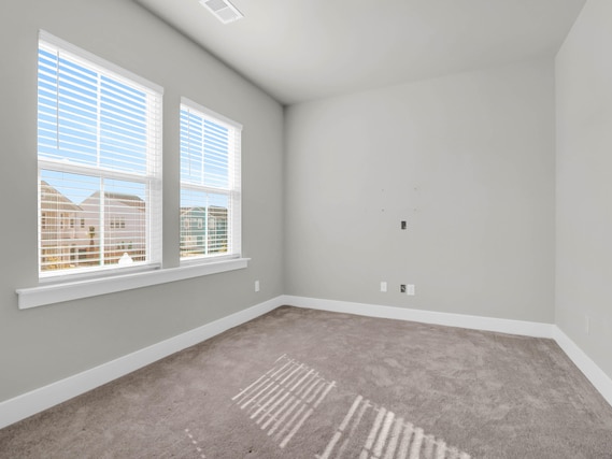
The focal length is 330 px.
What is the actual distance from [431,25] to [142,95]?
2410 millimetres

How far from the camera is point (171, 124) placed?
9.02 ft

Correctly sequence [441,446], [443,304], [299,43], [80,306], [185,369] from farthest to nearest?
1. [443,304]
2. [299,43]
3. [185,369]
4. [80,306]
5. [441,446]

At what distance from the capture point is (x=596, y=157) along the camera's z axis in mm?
2373

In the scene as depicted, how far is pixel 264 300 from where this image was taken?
4134 mm

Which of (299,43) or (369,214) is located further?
(369,214)

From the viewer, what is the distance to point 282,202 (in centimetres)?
457

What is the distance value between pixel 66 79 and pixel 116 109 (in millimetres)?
358

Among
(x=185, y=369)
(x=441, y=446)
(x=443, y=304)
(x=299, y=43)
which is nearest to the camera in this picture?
(x=441, y=446)

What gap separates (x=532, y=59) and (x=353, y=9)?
80.6 inches

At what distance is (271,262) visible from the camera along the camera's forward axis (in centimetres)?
431

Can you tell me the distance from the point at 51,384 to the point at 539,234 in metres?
4.19

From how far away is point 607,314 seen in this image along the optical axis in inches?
86.2

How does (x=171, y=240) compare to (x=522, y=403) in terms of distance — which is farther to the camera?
(x=171, y=240)

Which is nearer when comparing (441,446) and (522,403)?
(441,446)

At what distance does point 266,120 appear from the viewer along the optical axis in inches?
164

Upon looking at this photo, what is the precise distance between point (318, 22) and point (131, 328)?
9.26 feet

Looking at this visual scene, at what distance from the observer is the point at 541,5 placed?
2.55 metres

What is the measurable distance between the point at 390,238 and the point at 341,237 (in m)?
0.62

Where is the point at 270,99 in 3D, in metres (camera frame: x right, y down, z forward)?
(-0.46, -1.68, 4.25)

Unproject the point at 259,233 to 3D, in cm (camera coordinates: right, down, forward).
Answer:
(-57, 5, 406)

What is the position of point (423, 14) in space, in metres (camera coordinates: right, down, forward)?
(0.91, -1.68, 2.62)

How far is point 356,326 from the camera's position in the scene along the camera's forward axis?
3659mm
